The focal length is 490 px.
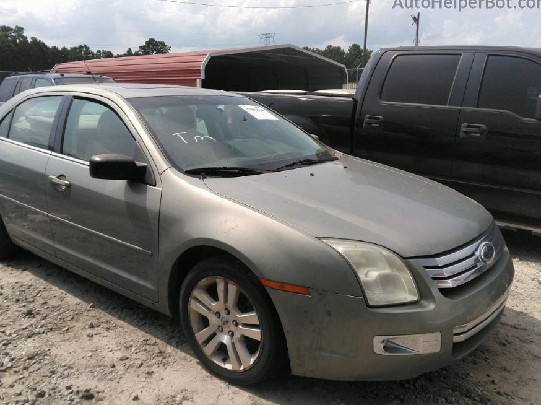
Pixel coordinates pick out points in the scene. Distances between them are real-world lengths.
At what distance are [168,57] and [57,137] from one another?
12651 millimetres

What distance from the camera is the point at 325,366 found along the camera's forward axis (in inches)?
92.4

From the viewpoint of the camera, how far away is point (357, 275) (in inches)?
88.7

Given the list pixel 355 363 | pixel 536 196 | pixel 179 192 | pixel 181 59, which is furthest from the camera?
pixel 181 59

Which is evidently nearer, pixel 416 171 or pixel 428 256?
pixel 428 256

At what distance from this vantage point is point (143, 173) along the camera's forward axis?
2.91m

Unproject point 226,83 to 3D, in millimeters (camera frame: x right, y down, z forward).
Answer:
(-1801, -4878, 20320)

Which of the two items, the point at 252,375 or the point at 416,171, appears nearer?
the point at 252,375

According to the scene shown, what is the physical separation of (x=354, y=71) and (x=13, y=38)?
2712 inches

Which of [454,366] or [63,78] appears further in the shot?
[63,78]

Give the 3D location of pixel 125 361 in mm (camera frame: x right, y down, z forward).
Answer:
(-864, 948, 2910)

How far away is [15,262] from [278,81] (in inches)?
699

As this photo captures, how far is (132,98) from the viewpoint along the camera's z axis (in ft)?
10.9

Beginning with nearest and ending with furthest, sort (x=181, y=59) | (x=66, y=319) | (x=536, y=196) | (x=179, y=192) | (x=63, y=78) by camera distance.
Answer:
(x=179, y=192)
(x=66, y=319)
(x=536, y=196)
(x=63, y=78)
(x=181, y=59)

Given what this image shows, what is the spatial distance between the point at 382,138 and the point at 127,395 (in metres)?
3.73

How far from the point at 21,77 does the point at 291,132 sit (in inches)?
325

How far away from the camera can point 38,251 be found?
383 centimetres

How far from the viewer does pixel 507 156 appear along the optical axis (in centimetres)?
456

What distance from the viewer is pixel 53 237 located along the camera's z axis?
3.59 meters

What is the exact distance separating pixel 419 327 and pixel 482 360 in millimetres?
975

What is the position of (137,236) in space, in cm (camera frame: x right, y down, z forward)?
(-80, 21, 294)

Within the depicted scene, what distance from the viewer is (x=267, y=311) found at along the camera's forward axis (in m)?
2.39

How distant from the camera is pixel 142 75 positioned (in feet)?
52.2
